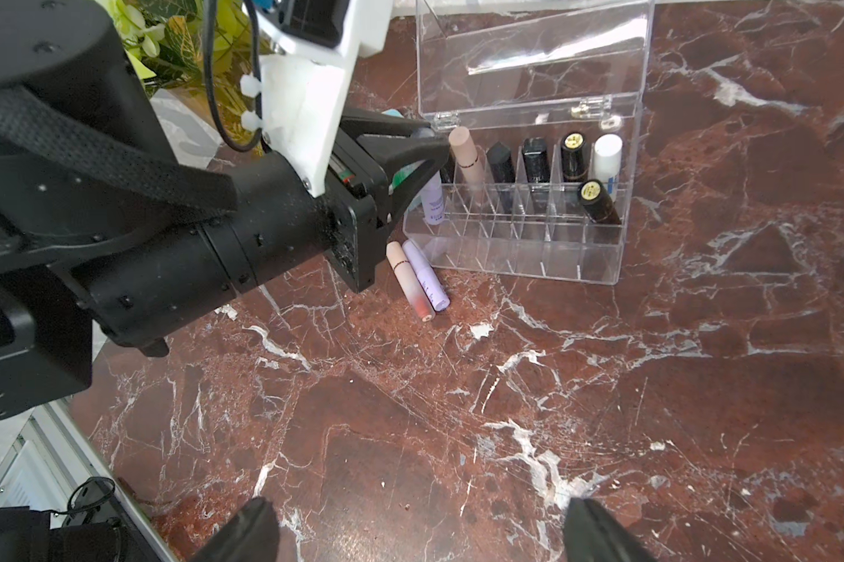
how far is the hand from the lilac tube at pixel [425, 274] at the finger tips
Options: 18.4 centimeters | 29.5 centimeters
29.5 centimeters
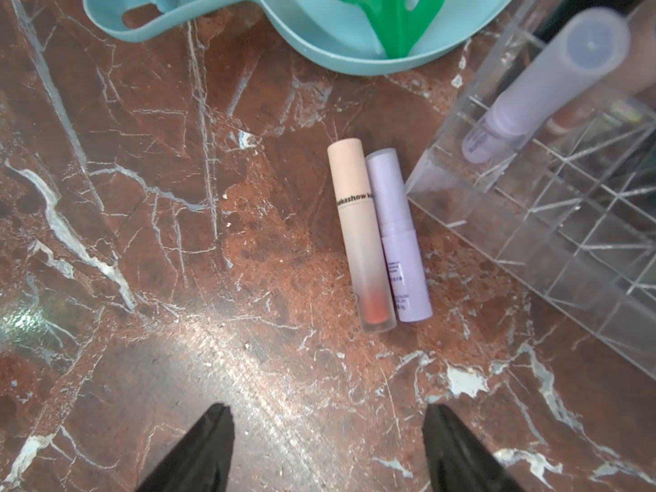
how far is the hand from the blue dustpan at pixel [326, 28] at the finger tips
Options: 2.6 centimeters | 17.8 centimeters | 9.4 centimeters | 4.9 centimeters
17.8 centimeters
